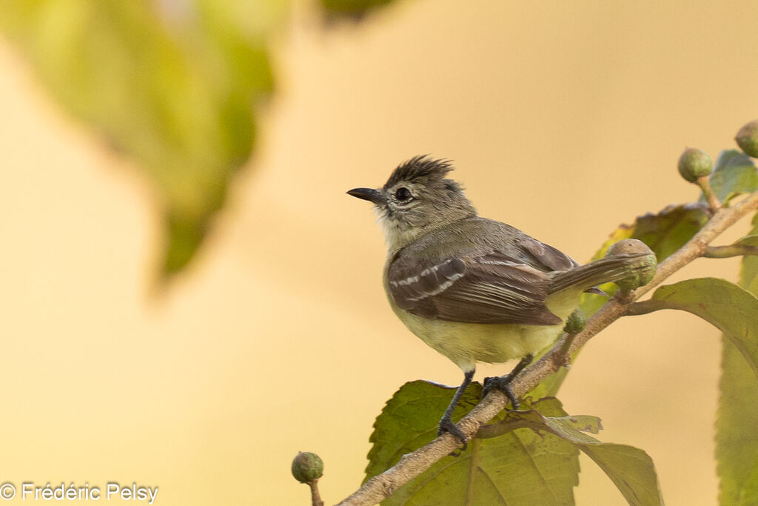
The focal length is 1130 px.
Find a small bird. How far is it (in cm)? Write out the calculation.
Pixel: (474, 276)
Opposite edges: (351, 190), (554, 340)
Apparent span = √((554 - 351)² + (340 - 190)²) = 252 px
True span ≈ 7.6 cm
Depth = focal length · true span / apparent span = 1130 · 7.6 / 252 = 34.1 cm
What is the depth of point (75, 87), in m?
0.225
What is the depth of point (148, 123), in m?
0.230
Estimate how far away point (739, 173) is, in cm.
31.5
